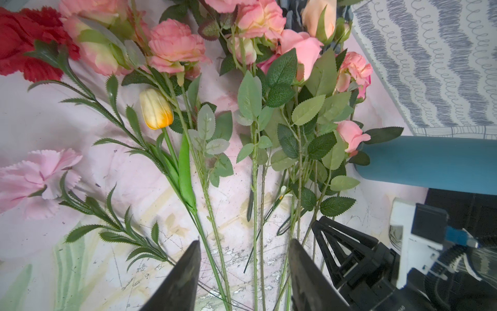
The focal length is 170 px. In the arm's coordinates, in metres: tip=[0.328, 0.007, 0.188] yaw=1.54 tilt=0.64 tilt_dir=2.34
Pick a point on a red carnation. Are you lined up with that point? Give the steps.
Red carnation: pixel (44, 27)
Spot straight below the gripper: (191, 188)
Gap right in the picture ≈ -0.122 m
Gap up in the picture ≈ 0.144 m
Picture right, in the arm's axes = (cos(yaw), sin(yaw)) = (cos(1.54), sin(1.54)) = (0.031, 1.000)
Picture up, in the arm's axes = (-sin(yaw), cos(yaw)) = (-1.000, 0.031)
Move = gap right * picture right + gap up * picture up = -0.122 * (0.031, 1.000) + 0.144 * (-1.000, 0.031) = (-0.148, -0.118) m
Target = tip + move = (0.328, 0.007) + (-0.148, -0.118) = (0.180, -0.111) m
Length of the move = sqrt((-0.148)^2 + (-0.118)^2) = 0.189 m
Lined up (within 0.02 m)? 0.189 >= 0.02, so no
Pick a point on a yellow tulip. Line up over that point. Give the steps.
Yellow tulip: pixel (156, 108)
Spot straight below the gripper: (191, 188)
Gap right in the picture ≈ -0.041 m
Gap up in the picture ≈ 0.094 m
Picture right, in the arm's axes = (cos(yaw), sin(yaw)) = (cos(1.54), sin(1.54)) = (0.031, 1.000)
Picture up, in the arm's axes = (-sin(yaw), cos(yaw)) = (-1.000, 0.031)
Move = gap right * picture right + gap up * picture up = -0.041 * (0.031, 1.000) + 0.094 * (-1.000, 0.031) = (-0.095, -0.038) m
Target = tip + move = (0.328, 0.007) + (-0.095, -0.038) = (0.233, -0.031) m
Length of the move = sqrt((-0.095)^2 + (-0.038)^2) = 0.102 m
Lined up already (within 0.02 m)? 0.102 >= 0.02, so no
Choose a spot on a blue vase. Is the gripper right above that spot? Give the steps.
Blue vase: pixel (446, 163)
Spot straight below the gripper: (191, 188)
Gap right in the picture ≈ 0.368 m
Gap up in the picture ≈ 0.025 m
Picture right, in the arm's axes = (cos(yaw), sin(yaw)) = (cos(1.54), sin(1.54)) = (0.031, 1.000)
Picture up, in the arm's axes = (-sin(yaw), cos(yaw)) = (-1.000, 0.031)
Move = gap right * picture right + gap up * picture up = 0.368 * (0.031, 1.000) + 0.025 * (-1.000, 0.031) = (-0.014, 0.369) m
Target = tip + move = (0.328, 0.007) + (-0.014, 0.369) = (0.314, 0.376) m
Length of the move = sqrt((-0.014)^2 + 0.369^2) = 0.369 m
Lined up (within 0.02 m)? 0.369 >= 0.02, so no
